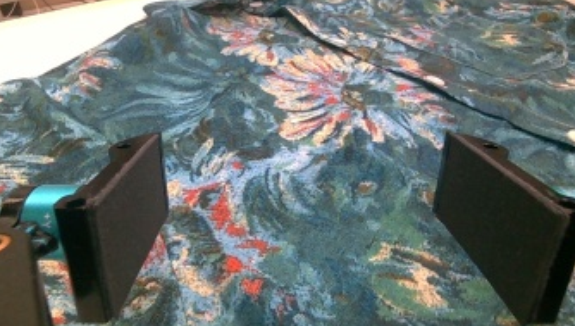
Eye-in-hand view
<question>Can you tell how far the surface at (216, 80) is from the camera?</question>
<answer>0.246 m</answer>
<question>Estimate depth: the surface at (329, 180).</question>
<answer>0.179 m</answer>
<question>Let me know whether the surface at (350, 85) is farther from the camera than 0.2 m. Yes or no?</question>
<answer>Yes</answer>
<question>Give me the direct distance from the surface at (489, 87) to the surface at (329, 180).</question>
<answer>0.157 m</answer>
